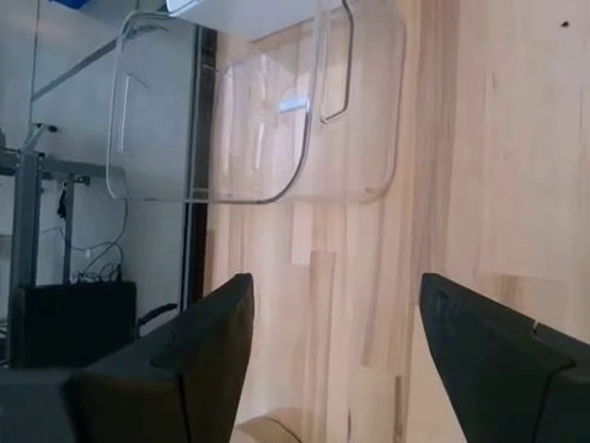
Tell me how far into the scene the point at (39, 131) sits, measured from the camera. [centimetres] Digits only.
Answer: 365.5
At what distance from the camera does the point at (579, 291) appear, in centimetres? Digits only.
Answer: 20.5
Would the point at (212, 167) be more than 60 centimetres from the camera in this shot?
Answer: No
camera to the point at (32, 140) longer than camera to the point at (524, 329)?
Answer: Yes
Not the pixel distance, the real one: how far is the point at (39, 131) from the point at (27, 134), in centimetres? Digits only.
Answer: 29.2
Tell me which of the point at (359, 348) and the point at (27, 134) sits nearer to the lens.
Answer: point at (359, 348)
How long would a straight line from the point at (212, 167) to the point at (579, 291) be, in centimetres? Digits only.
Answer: 35.3
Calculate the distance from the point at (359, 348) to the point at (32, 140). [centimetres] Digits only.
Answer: 427.4
